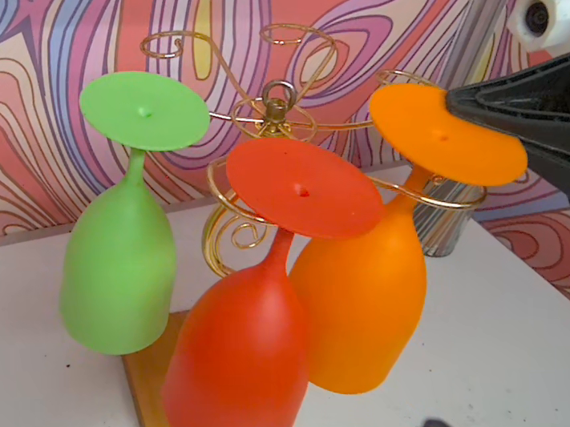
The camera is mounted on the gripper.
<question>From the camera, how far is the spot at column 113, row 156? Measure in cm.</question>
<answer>Around 70.3 centimeters</answer>
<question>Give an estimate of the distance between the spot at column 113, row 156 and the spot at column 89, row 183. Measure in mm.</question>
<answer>Around 50 millimeters</answer>
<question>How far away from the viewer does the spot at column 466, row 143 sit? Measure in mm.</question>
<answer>Around 301 millimeters</answer>
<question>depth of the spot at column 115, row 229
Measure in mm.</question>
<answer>Around 325 millimeters</answer>
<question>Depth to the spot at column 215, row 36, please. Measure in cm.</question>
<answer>Around 69.1 centimeters</answer>
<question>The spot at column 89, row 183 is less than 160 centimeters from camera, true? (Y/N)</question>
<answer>Y</answer>
